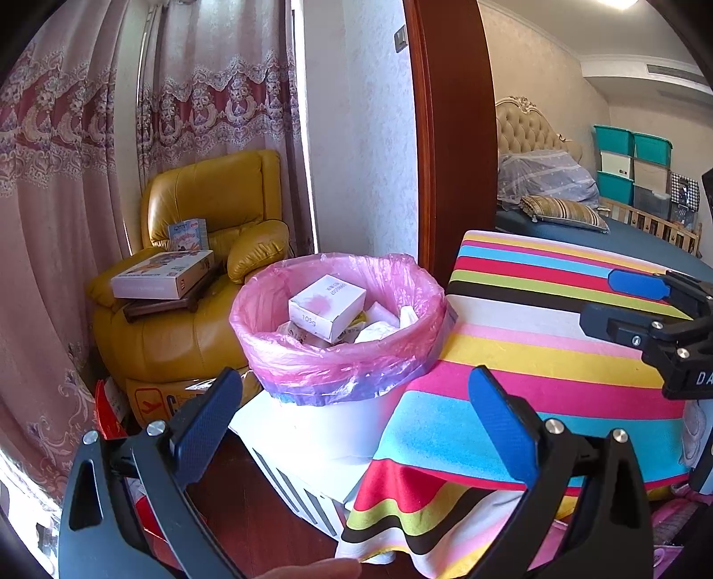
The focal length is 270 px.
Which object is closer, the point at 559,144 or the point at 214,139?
the point at 214,139

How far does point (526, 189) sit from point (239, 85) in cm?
197.1

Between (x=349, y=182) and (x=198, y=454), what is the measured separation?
155.1 centimetres

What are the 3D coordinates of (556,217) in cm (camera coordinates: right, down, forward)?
(111.3, -41.9, 119.3)

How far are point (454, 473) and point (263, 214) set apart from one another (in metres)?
1.413

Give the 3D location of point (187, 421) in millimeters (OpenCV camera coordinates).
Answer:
(-54, 41, 69)

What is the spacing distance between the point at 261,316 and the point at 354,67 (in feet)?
4.567

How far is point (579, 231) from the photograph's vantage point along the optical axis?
1.123 m

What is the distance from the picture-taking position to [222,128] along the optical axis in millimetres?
1348

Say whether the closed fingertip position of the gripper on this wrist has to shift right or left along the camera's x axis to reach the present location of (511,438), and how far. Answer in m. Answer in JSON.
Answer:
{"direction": "right", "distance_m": 0.051}

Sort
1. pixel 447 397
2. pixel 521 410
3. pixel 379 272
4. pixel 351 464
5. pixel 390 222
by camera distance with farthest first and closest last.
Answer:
pixel 390 222 > pixel 379 272 > pixel 351 464 > pixel 447 397 > pixel 521 410

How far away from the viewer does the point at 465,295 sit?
34.9cm

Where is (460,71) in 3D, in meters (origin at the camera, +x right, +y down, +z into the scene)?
(0.309, -0.658, 0.572)

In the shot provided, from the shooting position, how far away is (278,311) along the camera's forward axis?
0.389 m

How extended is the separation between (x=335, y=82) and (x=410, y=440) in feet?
5.387

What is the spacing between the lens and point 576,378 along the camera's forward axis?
7.45 inches

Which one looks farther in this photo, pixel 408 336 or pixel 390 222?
pixel 390 222

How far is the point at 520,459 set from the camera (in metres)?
0.062

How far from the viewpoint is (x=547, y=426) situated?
2.44 inches

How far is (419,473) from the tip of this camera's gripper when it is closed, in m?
0.115

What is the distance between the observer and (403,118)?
0.774 m

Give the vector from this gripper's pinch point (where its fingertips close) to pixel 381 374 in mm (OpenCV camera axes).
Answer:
(22, 35, 97)

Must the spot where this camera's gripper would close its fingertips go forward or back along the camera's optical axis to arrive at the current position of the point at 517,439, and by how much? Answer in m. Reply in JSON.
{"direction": "back", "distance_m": 0.064}

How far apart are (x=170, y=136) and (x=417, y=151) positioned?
1568 millimetres

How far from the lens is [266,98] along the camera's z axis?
1296 millimetres

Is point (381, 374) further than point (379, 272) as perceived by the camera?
No

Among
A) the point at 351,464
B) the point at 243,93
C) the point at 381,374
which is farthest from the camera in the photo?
the point at 243,93
